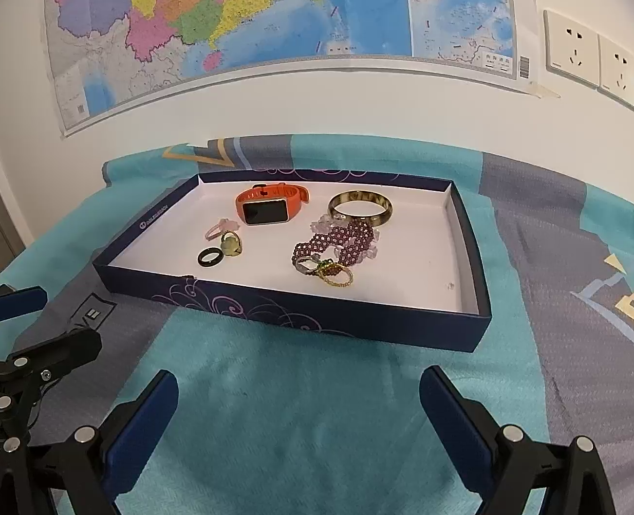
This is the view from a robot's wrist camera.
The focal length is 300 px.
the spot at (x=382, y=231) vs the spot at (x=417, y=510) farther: the spot at (x=382, y=231)
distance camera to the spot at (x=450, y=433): 7.8 centimeters
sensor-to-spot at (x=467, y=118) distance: 31.5 centimeters
